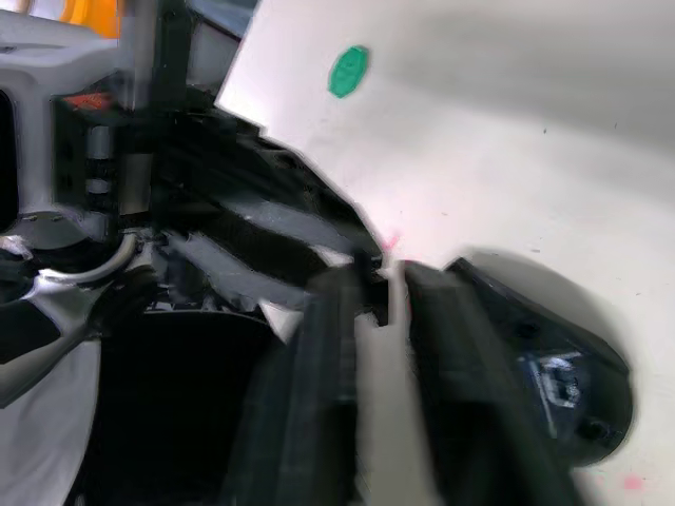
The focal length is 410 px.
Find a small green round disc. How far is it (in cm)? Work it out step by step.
Position in the image: (348, 71)
Edge pixels: (335, 96), (361, 46)
Span in pixels = sqrt((361 - 335)^2 + (96 - 46)^2) = 56 px
True span ≈ 4.7 cm
Depth = focal length * true span / span in pixels = 410 * 4.7 / 56 = 34.4 cm
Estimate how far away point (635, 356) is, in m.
0.160
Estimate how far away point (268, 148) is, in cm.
11.7
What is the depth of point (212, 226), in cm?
13.3
